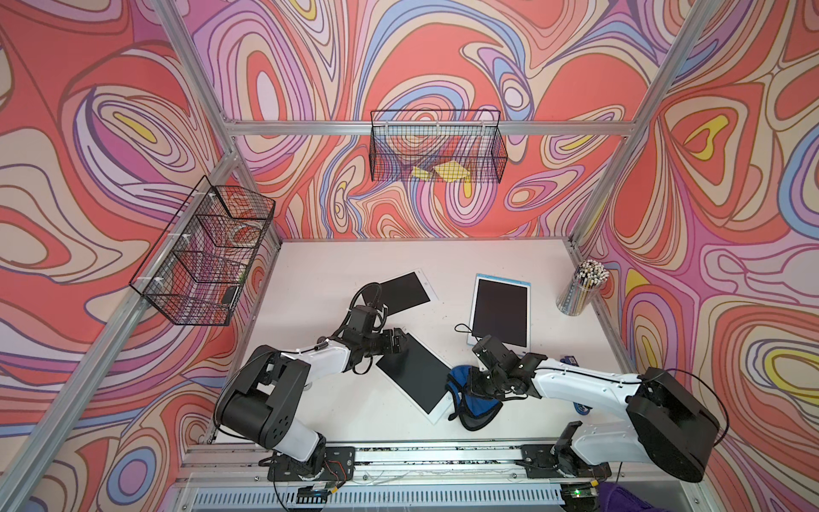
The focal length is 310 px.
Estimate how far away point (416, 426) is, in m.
0.83
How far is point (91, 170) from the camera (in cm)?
54.4
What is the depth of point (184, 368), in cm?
77.4
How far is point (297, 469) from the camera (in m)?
0.69
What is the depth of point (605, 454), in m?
0.58
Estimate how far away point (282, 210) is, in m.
1.16
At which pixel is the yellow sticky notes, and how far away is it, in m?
(449, 170), 0.923 m
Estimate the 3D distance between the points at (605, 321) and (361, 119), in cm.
101.5
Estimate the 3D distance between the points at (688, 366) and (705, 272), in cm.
23.1
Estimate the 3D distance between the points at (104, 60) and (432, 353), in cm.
95.4
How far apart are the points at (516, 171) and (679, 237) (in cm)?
47.9
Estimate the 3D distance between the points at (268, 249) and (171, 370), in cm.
58.5
